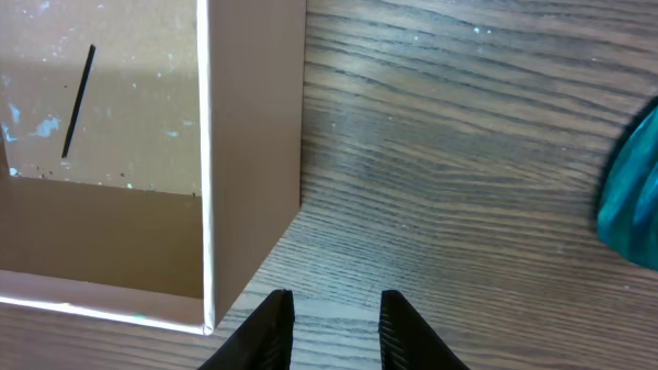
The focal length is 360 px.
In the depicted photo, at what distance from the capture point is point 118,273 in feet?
0.387

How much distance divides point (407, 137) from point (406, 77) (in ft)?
0.095

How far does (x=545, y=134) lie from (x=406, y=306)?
0.426ft

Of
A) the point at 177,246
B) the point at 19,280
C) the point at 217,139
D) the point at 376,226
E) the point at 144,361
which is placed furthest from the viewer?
the point at 144,361

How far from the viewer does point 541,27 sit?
0.505 feet

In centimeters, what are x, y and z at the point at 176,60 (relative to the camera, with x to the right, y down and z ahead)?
(-8.0, -6.5, 18.4)

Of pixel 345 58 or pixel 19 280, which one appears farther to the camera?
pixel 345 58

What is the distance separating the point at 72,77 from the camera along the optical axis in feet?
0.642

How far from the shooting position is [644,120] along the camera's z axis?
153mm

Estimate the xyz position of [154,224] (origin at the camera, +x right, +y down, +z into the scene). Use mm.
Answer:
(-79, 18, 160)

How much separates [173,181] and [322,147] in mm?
89

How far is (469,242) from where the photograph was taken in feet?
0.604

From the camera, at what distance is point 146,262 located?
0.413 ft

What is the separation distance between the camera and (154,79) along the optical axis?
0.618 feet

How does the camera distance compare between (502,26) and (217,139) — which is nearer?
(217,139)

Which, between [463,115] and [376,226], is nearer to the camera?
[463,115]

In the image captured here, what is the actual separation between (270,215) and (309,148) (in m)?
0.056

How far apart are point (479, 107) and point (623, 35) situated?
6.4 centimetres

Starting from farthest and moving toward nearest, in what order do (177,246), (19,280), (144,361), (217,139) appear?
(144,361)
(177,246)
(19,280)
(217,139)

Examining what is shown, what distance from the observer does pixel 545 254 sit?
0.588 feet

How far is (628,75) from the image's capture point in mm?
153

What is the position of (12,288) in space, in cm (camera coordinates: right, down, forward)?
(-9.6, 3.1, 10.8)

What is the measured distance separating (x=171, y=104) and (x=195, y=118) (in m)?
0.015
